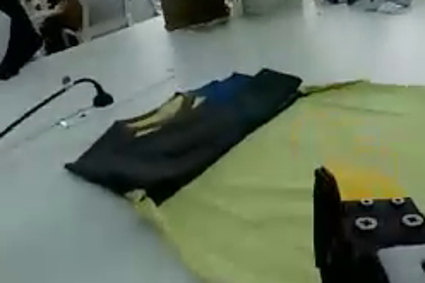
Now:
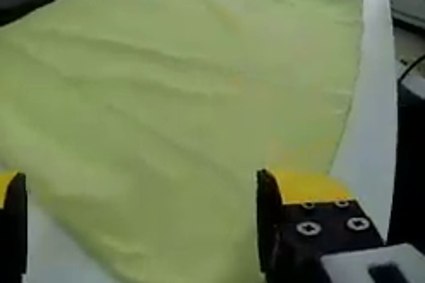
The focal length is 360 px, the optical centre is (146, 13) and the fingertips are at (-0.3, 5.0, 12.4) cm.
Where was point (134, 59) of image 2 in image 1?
[296, 197]
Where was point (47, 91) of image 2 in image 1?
[237, 233]
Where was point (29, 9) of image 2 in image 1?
[207, 165]
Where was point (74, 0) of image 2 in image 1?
[240, 151]
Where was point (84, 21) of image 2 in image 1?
[253, 170]
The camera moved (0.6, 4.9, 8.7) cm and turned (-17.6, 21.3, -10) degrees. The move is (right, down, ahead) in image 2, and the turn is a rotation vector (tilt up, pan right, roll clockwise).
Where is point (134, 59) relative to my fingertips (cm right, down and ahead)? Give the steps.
Match in image 1: (296, 197)
Lens distortion: too large to triangulate
Depth ≈ 24.6 cm
Right of the camera = (x − centre x) × depth ÷ focal length = (134 − 146) × 24.6 ÷ 360 = -0.8 cm
Down from the camera = (y − centre y) × depth ÷ focal length = (59 − 13) × 24.6 ÷ 360 = 3.1 cm
From the fingertips = (right, down, depth) − fingertips = (-0.8, 3.1, 24.6) − (-0.3, 5.0, 12.4) = (-0.5, -1.9, 12.2) cm
Between the fingers? no
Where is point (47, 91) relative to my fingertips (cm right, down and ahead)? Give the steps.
Match in image 1: (237, 233)
Lens distortion: too large to triangulate
Depth ≈ 20.8 cm
Right of the camera ≈ -6.0 cm
Down from the camera ≈ 4.7 cm
From the fingertips = (right, down, depth) − fingertips = (-6.0, 4.7, 20.8) − (-0.3, 5.0, 12.4) = (-5.7, -0.3, 8.4) cm
Between the fingers? no
